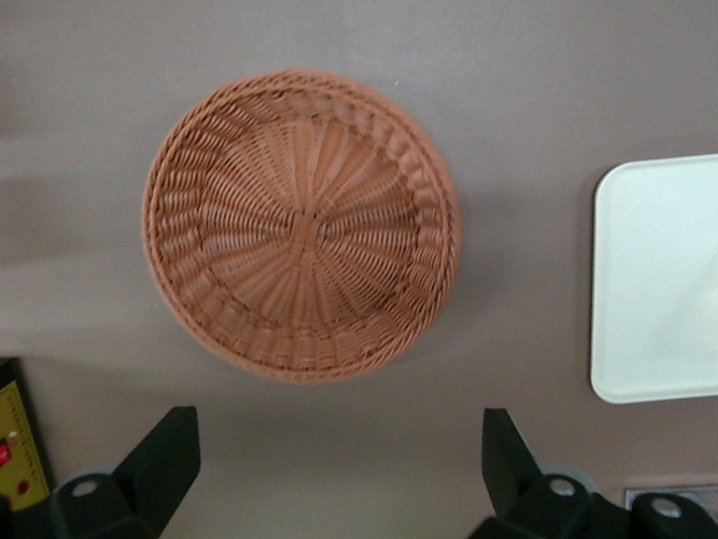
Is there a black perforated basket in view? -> No.
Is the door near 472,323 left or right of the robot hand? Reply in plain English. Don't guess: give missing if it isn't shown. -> missing
